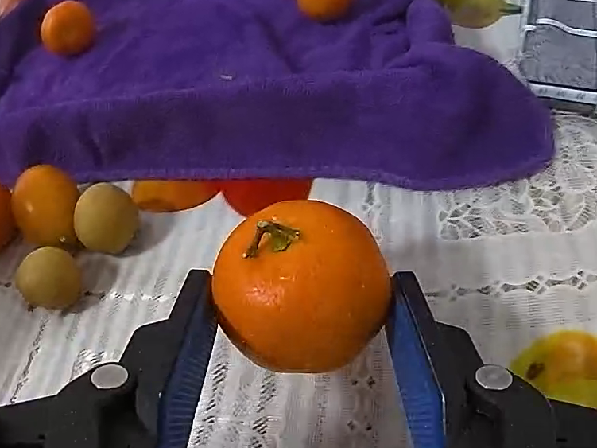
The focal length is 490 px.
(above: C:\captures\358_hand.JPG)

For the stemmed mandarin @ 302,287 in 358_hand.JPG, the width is 4.0 cm.
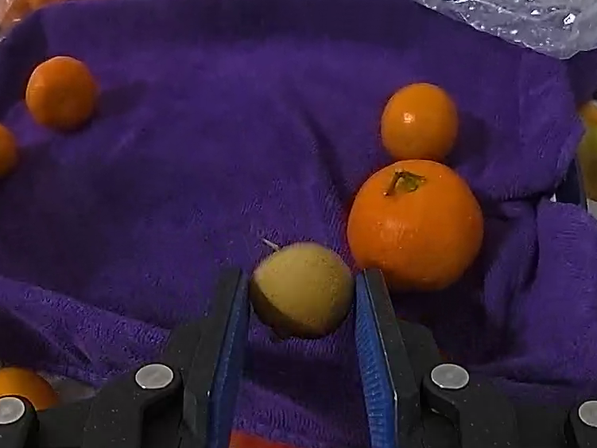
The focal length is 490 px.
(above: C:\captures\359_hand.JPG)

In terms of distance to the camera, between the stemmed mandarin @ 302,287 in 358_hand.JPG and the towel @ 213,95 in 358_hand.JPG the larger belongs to the towel.
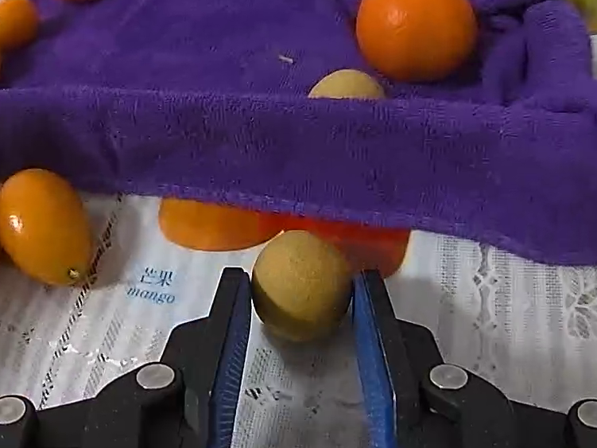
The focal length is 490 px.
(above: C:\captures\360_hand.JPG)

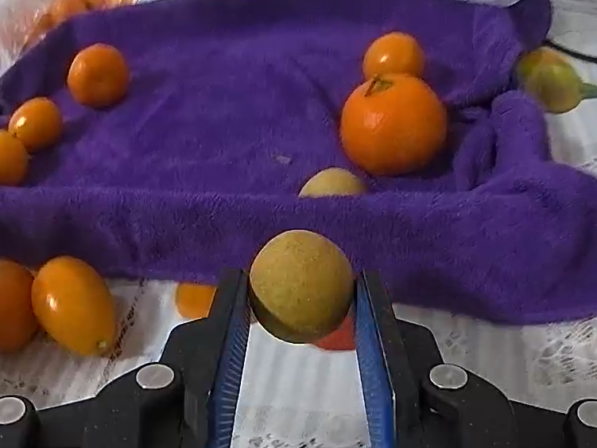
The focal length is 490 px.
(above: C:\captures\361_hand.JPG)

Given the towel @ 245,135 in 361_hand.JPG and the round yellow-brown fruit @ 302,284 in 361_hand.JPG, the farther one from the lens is the towel.
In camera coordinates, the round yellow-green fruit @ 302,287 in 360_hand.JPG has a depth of 10.8 cm.
